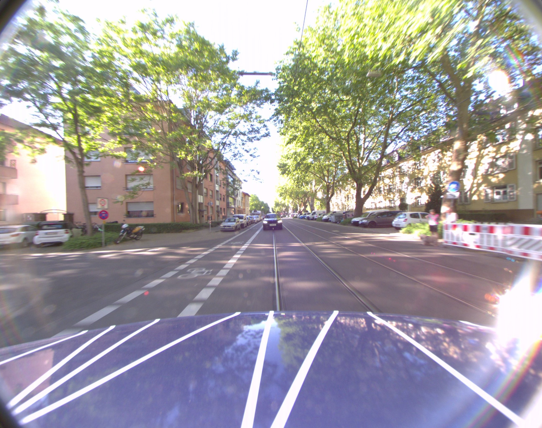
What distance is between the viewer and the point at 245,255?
7.91m

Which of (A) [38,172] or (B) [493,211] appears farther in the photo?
(A) [38,172]

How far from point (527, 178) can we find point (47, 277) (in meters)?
31.8

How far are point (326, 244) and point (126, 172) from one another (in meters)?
21.4

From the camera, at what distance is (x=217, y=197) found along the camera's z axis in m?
37.4

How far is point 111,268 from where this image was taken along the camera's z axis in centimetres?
646

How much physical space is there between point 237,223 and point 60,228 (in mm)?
12658

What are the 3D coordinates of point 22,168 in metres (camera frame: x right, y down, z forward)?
(-28.18, -5.38, 21.48)

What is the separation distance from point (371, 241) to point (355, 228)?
9597 millimetres

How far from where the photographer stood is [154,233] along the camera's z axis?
674 inches

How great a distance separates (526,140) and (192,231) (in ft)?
103

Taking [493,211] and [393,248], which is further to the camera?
[493,211]

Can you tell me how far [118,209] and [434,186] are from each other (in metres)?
36.1

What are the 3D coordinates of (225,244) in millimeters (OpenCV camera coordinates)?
(-2780, 1665, 11278)

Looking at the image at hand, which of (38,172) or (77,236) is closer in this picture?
(77,236)

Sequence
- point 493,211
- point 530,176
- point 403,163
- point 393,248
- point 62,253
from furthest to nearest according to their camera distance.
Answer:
point 403,163
point 493,211
point 530,176
point 62,253
point 393,248

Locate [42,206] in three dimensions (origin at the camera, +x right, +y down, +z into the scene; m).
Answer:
(-28.05, -1.12, 23.24)

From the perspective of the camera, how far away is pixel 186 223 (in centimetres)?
1969

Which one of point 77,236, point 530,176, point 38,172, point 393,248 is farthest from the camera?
point 38,172

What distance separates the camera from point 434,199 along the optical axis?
75.5 feet

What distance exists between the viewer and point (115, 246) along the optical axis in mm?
11787

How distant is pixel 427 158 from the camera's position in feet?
90.9

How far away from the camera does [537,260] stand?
17.1ft
